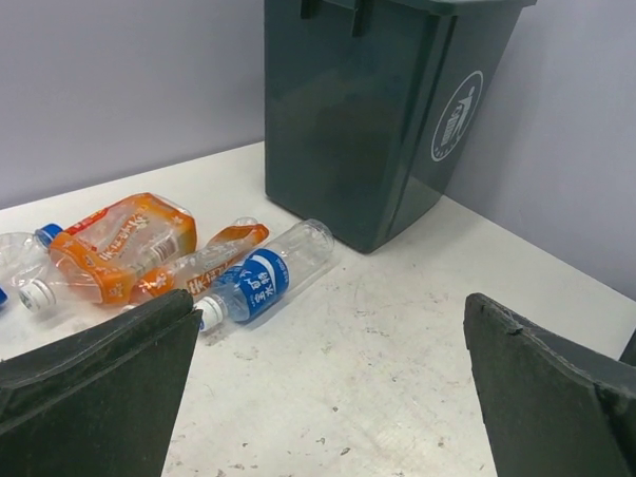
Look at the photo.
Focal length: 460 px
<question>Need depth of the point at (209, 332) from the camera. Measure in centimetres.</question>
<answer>~50.9cm.</answer>
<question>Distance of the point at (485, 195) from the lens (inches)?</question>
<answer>~33.2in.</answer>
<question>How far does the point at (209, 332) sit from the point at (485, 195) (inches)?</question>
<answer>~22.8in.</answer>
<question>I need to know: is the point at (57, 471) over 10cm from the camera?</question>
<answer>No.</answer>
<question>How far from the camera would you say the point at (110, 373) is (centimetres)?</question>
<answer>~9.6cm.</answer>
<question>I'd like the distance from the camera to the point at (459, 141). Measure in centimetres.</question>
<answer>~68.8cm.</answer>
